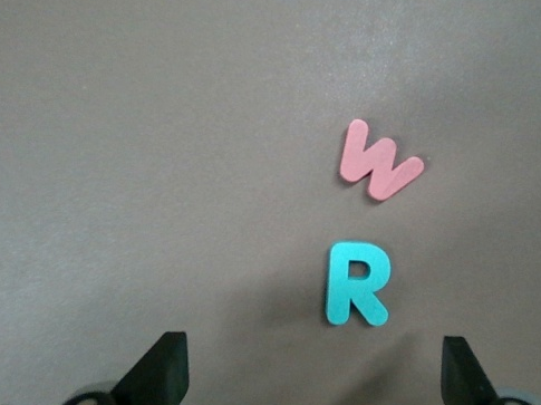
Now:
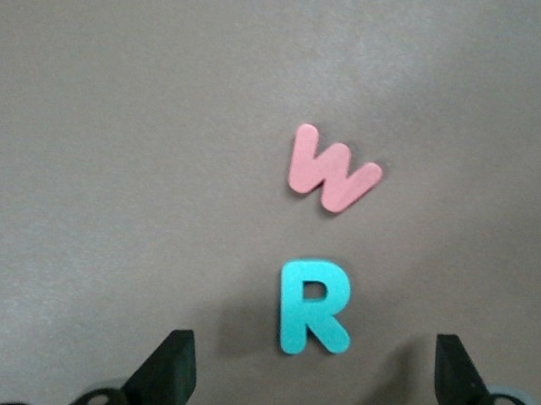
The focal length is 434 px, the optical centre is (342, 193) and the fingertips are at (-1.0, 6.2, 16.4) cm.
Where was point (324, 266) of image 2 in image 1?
[368, 247]
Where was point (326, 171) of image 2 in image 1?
[374, 162]
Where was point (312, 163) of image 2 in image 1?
[362, 155]
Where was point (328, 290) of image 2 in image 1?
[371, 270]
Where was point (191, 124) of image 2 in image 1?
[252, 116]
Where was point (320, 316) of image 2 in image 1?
[362, 292]
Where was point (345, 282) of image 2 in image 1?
[386, 263]
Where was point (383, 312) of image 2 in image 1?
[417, 292]
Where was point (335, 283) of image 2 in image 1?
[377, 264]
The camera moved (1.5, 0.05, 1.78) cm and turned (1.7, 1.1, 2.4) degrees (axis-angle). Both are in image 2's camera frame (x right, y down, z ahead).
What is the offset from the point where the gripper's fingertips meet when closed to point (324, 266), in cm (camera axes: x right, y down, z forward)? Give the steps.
Match in image 1: (368, 247)
Lens distortion: small
With the camera's turn undone = (368, 247) rotated by (-1.7, -1.1, -2.4) degrees = (362, 259)
Disparity in x = 362 - 324 = 38 px
Pixels from centre = 362 - 342 = 20 px
Depth = (focal length × move right - pixels from centre × move ahead) / disparity = (434 × 1.5 - 20 × 1.78) / 38 = (651 - 35.6) / 38 = 615.4 / 38 = 16.2 cm
Right of the camera = (x - centre x) × depth / focal length = (324 - 342) × 16.2 / 434 = -0.7 cm
Down from the camera = (y - centre y) × depth / focal length = (266 - 193) × 16.2 / 434 = 2.7 cm
Offset = (right, down, depth) - fingertips = (-0.7, 2.7, 16.2) - (-1.0, 6.2, 16.4) = (0.3, -3.5, -0.2) cm
Between the fingers? no
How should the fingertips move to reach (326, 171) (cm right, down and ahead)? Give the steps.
Match in image 1: (374, 162)
Lens distortion: small
With the camera's turn undone = (374, 162) rotated by (-1.7, -1.1, -2.4) degrees = (365, 174)
Disparity in x = 365 - 326 = 39 px
Pixels from centre = 365 - 342 = 23 px
Depth = (focal length × move right - pixels from centre × move ahead) / disparity = (434 × 1.5 - 23 × 1.78) / 39 = (651 - 40.94) / 39 = 610.06 / 39 = 15.6 cm
Right of the camera = (x - centre x) × depth / focal length = (326 - 342) × 15.6 / 434 = -0.6 cm
Down from the camera = (y - centre y) × depth / focal length = (171 - 193) × 15.6 / 434 = -0.8 cm
Offset = (right, down, depth) - fingertips = (-0.6, -0.8, 15.6) - (-1.0, 6.2, 16.4) = (0.4, -7.0, -0.8) cm
Between the fingers? no
